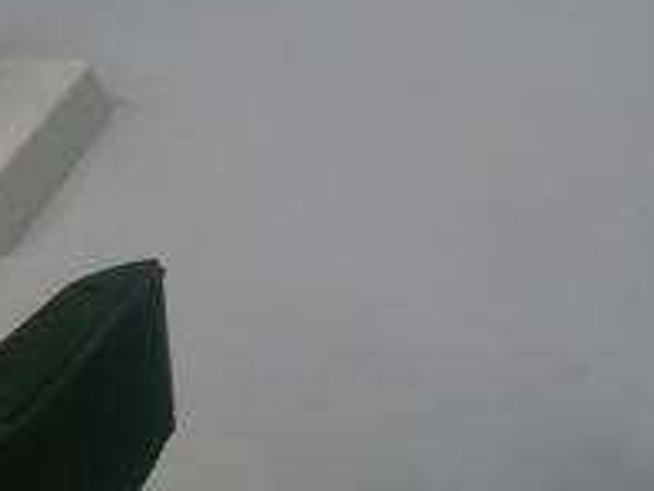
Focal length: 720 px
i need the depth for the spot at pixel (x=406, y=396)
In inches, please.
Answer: 7.8 in, roughly.
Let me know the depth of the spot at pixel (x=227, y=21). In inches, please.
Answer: The camera is 14.0 in from the spot at pixel (x=227, y=21).
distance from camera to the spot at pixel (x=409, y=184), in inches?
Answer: 10.1 in from the camera.
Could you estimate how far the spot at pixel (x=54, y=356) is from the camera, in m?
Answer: The camera is 0.072 m from the spot at pixel (x=54, y=356).
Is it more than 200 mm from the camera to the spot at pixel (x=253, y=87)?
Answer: Yes.
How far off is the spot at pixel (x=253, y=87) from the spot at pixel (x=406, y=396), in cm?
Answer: Just about 16.6 cm.
